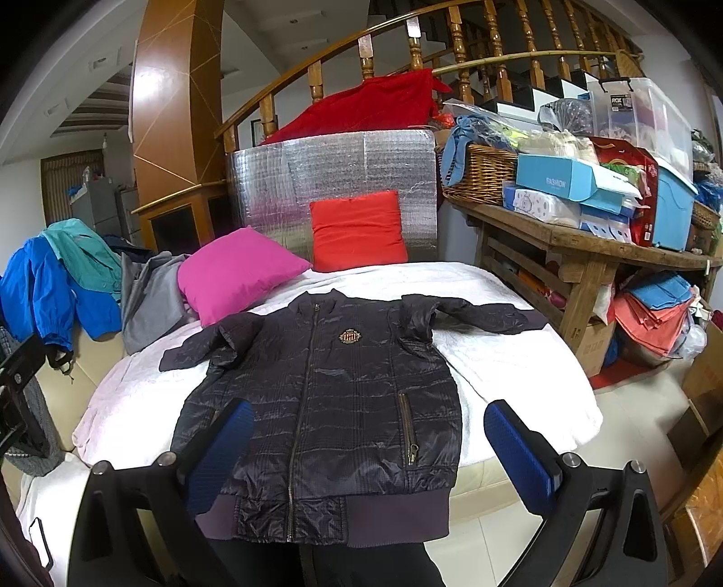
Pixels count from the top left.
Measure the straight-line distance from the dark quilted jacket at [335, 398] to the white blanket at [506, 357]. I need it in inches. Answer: It comes to 14.7 inches.
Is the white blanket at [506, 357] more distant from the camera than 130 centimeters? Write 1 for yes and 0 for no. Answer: 0
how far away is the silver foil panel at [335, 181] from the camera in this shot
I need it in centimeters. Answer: Depth: 121.4 centimeters.
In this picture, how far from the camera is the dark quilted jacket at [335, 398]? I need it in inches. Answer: 18.5 inches.
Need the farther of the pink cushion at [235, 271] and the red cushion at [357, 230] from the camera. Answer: The red cushion lies farther out.
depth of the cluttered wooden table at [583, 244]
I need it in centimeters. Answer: Depth: 52.9 centimeters.
